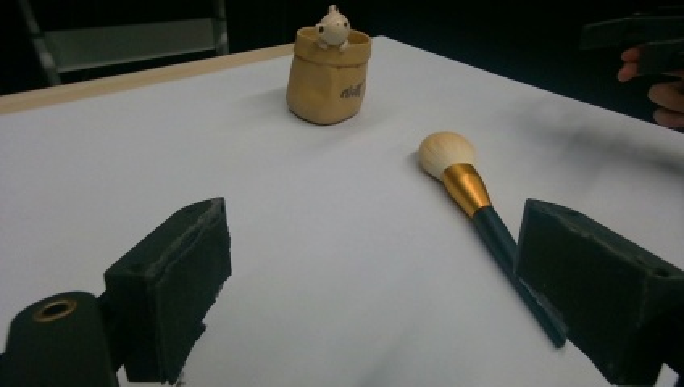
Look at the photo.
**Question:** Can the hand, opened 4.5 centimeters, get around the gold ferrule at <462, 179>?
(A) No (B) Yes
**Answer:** (B)

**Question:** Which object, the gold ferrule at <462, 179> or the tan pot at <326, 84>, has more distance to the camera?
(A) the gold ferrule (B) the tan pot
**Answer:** (B)

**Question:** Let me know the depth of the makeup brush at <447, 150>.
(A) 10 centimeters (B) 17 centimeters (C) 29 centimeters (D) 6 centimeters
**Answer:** (C)

